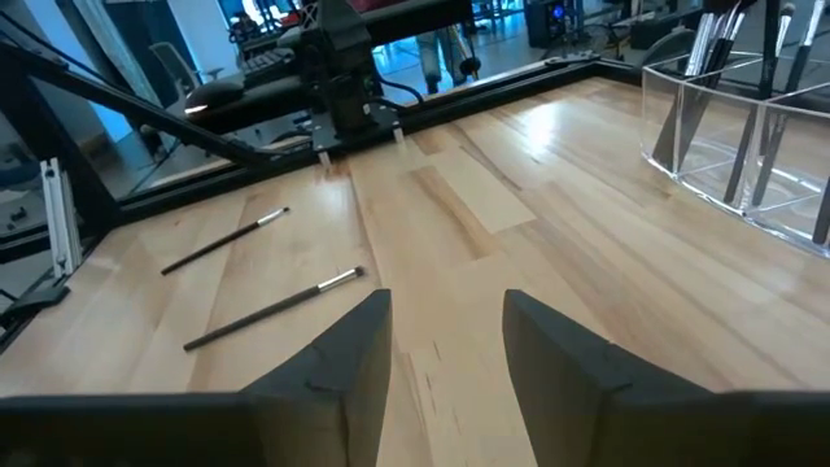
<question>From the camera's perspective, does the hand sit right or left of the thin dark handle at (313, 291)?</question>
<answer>right</answer>
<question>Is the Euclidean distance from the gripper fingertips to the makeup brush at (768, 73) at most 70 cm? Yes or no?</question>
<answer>yes</answer>
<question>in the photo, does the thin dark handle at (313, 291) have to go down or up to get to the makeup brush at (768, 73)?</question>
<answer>up</answer>
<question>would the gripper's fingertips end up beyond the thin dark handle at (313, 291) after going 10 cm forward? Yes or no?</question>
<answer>no</answer>
